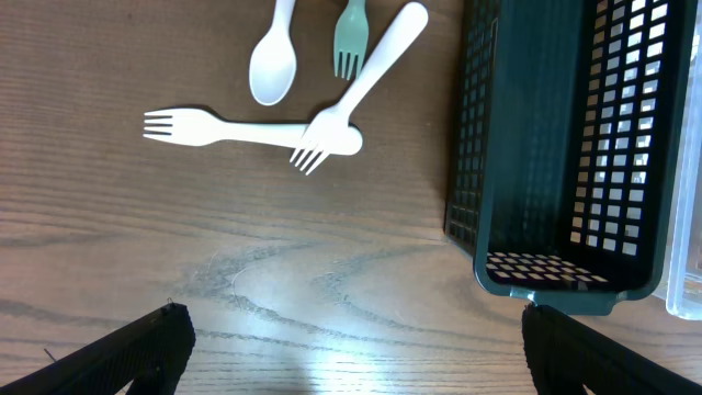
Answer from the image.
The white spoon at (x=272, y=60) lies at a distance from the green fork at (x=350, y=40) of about 2.4 inches.
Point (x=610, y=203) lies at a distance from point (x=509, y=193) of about 2.8 inches.
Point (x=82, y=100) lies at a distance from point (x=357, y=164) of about 8.0 inches.
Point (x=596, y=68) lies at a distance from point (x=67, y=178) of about 16.2 inches.
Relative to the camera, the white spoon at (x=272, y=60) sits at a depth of 10.2 inches.
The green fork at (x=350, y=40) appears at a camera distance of 10.6 inches.
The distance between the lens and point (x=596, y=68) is 11.1 inches.
